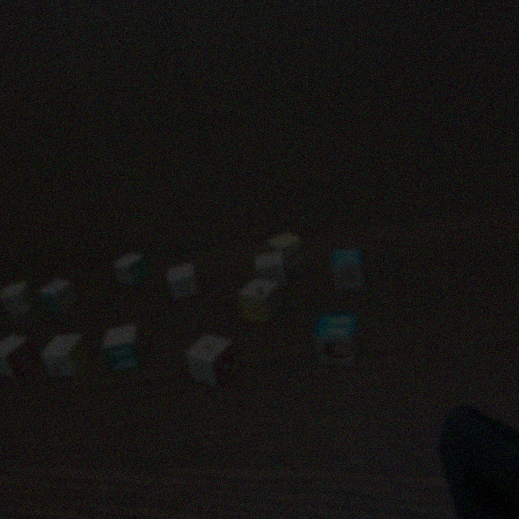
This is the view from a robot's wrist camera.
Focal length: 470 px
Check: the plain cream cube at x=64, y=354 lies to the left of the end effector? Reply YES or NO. YES.
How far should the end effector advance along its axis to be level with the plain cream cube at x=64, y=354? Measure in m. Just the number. 0.293
